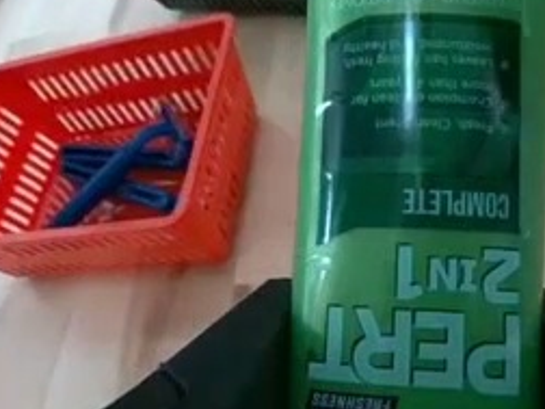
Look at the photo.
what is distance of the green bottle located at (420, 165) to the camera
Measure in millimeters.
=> roughly 84mm
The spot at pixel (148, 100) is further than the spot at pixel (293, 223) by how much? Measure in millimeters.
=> roughly 59mm
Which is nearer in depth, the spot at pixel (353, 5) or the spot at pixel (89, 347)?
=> the spot at pixel (353, 5)
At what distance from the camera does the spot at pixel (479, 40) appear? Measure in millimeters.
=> roughly 86mm
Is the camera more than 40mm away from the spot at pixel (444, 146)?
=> yes
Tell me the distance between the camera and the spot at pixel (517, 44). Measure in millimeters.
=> roughly 87mm
